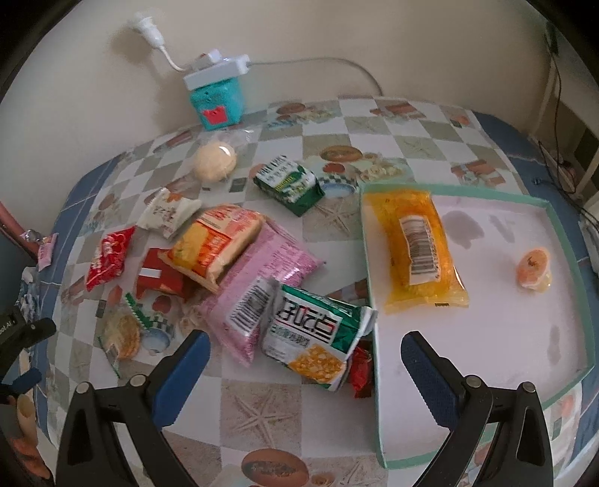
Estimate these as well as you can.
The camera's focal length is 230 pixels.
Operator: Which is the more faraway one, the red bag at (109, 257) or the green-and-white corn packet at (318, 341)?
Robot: red bag
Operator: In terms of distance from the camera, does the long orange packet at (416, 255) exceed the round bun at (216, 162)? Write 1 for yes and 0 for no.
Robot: 0
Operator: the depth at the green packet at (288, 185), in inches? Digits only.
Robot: 8.5
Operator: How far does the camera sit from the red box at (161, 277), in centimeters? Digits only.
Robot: 18.6
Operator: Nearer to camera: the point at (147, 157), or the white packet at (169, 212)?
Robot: white packet at (169, 212)
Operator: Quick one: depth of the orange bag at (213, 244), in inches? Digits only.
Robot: 6.6
